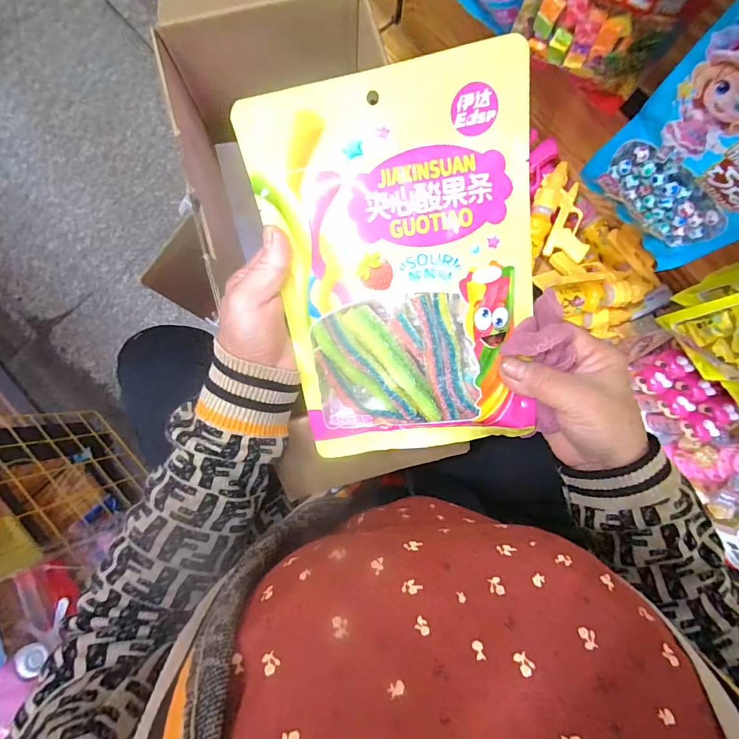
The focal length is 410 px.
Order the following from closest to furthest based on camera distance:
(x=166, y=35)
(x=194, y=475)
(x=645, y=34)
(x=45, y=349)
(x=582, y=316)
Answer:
(x=194, y=475), (x=166, y=35), (x=645, y=34), (x=582, y=316), (x=45, y=349)

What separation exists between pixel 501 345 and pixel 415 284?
72 mm

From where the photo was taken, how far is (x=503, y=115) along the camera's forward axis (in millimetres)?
238

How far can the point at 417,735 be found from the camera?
0.151 m

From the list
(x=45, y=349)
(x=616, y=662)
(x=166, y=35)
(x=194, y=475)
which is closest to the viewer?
(x=616, y=662)

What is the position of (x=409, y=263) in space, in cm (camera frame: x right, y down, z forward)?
(2.6, -6.9, 26.6)

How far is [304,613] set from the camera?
18.7 centimetres

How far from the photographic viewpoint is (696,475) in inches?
27.76

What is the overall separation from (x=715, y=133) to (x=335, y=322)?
0.379 m

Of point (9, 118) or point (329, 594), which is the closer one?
point (329, 594)

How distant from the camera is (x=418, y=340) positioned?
0.933 ft

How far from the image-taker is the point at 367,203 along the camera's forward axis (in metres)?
0.259

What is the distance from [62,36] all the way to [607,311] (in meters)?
1.297

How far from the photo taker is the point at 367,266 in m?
0.270

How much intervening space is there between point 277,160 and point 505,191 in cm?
14.5

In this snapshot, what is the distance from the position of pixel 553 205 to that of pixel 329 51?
1.613 ft

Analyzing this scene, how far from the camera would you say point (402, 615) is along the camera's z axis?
186mm

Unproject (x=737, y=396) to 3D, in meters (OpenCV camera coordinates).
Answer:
(0.468, 0.035, 0.522)

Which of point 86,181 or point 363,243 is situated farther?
point 86,181

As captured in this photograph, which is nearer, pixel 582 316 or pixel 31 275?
pixel 582 316

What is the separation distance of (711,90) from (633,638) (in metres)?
0.421

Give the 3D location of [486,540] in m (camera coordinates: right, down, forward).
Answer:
(0.063, 0.092, 0.220)

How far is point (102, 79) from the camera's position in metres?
0.921
